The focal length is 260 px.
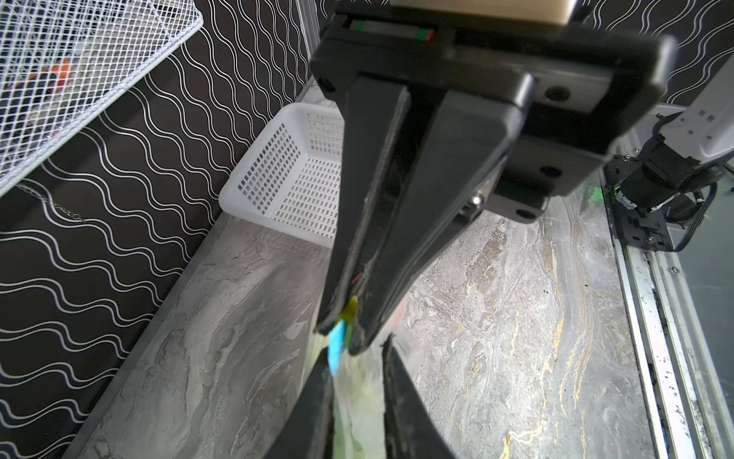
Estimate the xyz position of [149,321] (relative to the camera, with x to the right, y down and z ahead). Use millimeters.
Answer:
(-373, 178, 453)

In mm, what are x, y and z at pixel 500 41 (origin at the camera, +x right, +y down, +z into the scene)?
(40, -46, 74)

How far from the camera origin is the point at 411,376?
367 mm

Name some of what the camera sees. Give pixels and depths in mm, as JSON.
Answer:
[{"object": "blue zipper", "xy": [337, 352], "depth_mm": 86}]

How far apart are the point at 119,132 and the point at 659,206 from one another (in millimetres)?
876

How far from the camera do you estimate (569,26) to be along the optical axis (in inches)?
2.63

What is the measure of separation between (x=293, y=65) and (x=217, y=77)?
273mm

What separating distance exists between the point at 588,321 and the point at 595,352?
0.040 meters

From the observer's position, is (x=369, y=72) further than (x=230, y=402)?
No

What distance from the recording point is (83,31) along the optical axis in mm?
211

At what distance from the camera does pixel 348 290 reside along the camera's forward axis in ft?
0.291

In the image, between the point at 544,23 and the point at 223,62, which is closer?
the point at 544,23

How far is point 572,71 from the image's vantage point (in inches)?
2.62

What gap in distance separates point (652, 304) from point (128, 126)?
2.688ft

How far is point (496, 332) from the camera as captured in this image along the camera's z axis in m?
0.387

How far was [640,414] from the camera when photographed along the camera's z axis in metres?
0.328

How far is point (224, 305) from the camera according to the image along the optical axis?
43.6 cm

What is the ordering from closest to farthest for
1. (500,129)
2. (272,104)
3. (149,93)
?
(500,129) < (149,93) < (272,104)
